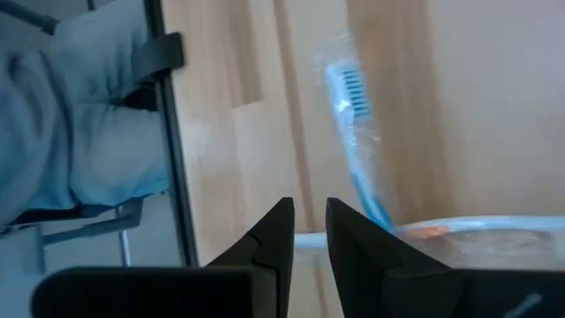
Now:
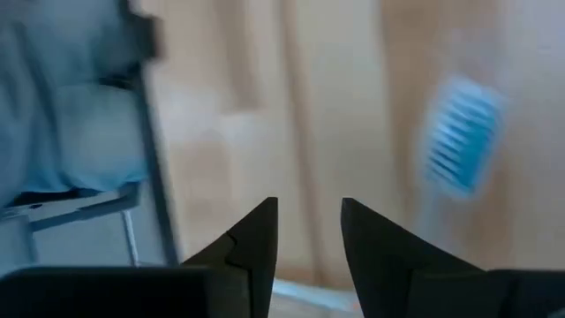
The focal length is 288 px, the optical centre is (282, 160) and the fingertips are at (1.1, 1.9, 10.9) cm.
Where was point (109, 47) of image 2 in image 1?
[139, 59]
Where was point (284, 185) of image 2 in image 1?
[285, 173]
